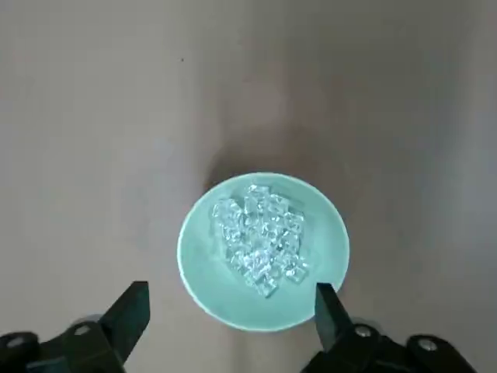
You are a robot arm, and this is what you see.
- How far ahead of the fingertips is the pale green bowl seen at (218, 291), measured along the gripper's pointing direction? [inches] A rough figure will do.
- Approx. 4 inches
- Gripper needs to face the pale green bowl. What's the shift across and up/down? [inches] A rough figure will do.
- Left: 1 inch; down: 2 inches
